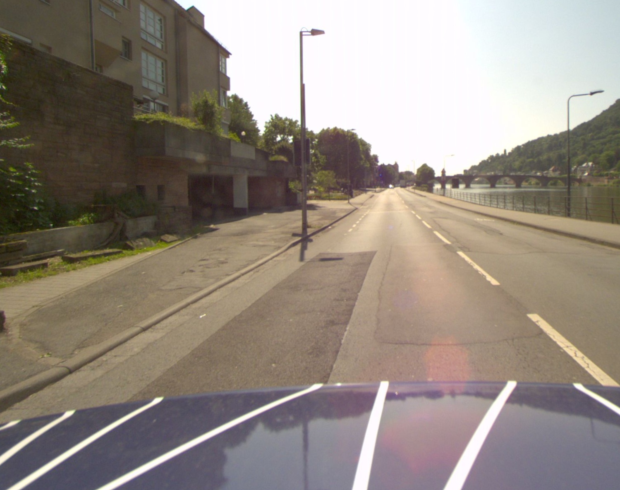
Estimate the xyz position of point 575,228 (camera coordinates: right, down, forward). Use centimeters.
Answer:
(1169, -59, 1471)

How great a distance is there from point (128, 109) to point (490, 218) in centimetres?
1979

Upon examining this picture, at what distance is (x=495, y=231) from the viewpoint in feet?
51.2

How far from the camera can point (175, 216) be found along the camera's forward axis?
14.5 m

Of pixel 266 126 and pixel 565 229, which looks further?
pixel 266 126

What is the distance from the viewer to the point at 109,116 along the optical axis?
12715 mm

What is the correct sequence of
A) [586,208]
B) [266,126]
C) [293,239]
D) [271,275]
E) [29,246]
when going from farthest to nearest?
1. [266,126]
2. [586,208]
3. [293,239]
4. [29,246]
5. [271,275]

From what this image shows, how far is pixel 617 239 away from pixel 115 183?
54.5 ft

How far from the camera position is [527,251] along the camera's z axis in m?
10.1

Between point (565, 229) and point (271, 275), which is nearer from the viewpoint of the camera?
point (271, 275)

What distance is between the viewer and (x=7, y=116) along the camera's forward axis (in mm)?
9822

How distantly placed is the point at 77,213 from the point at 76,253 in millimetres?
1280

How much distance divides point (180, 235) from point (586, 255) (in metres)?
12.9

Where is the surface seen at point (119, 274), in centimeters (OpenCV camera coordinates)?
(-379, 53, 893)

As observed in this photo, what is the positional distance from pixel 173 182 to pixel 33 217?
629cm

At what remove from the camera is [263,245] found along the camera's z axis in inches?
500

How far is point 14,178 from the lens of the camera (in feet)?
33.0

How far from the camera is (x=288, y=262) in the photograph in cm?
1007

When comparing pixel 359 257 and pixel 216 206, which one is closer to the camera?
pixel 359 257

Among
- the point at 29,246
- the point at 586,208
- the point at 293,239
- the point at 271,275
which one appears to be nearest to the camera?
the point at 271,275

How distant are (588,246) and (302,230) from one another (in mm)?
10455

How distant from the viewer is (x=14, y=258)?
911 centimetres

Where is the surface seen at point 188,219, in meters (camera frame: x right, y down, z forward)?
(-4.38, -1.02, 15.40)
